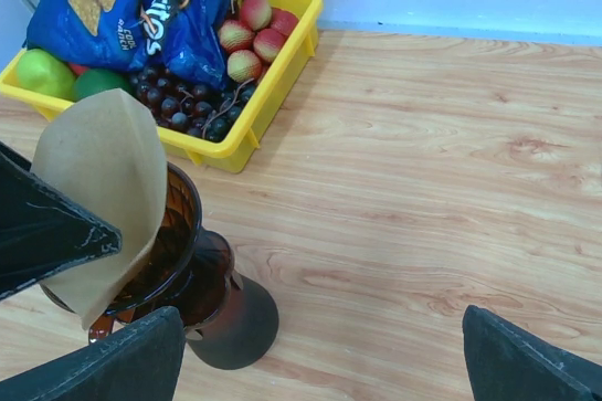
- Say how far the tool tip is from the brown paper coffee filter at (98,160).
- 156 mm
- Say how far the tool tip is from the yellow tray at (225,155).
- 377 mm
